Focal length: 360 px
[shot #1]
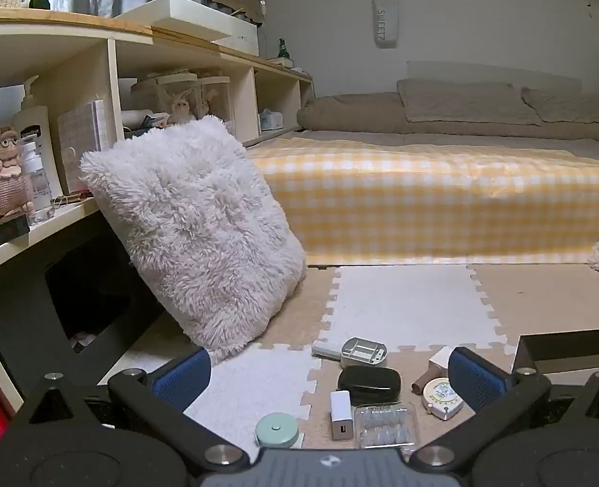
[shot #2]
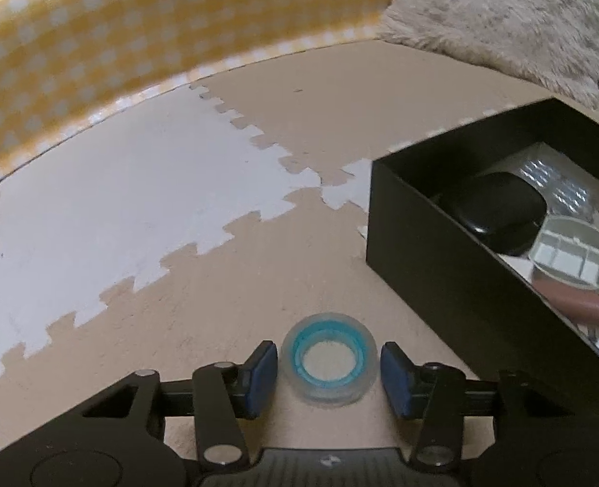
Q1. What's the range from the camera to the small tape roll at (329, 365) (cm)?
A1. The small tape roll at (329, 365) sits about 16.4 cm away.

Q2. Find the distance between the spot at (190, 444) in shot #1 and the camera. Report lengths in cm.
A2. Maybe 6.3 cm.

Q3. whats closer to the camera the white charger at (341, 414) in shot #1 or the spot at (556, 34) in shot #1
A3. The white charger at (341, 414) in shot #1 sits closer.

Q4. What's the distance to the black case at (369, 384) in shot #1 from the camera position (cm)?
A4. Maybe 40.2 cm.

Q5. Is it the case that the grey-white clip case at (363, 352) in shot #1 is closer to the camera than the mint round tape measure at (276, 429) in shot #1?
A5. Nope

